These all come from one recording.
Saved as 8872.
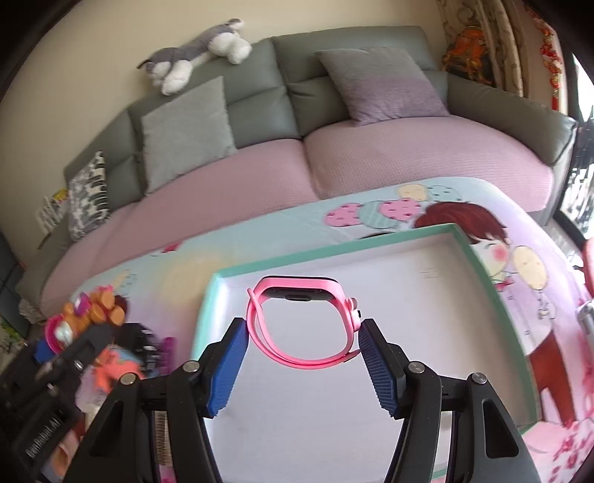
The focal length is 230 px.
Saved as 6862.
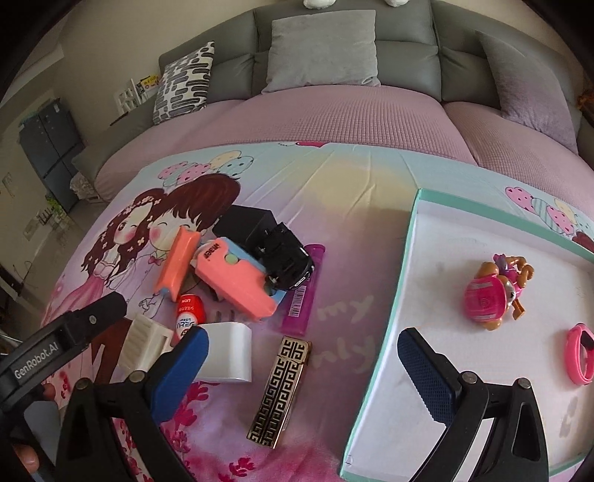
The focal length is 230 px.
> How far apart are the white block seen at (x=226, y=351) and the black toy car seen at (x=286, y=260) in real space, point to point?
Straight line: 77 mm.
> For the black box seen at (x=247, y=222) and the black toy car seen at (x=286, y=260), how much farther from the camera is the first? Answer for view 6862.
Estimated 36 mm.
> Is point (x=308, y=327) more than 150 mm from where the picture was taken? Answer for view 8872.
Yes.
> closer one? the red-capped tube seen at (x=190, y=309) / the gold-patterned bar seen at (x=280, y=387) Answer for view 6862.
Should be the gold-patterned bar.
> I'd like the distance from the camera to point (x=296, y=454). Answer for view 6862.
Roughly 111 mm.
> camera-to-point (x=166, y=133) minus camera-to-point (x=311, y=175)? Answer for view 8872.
About 123 mm.
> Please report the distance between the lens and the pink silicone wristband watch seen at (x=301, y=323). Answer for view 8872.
Depth: 224 mm.
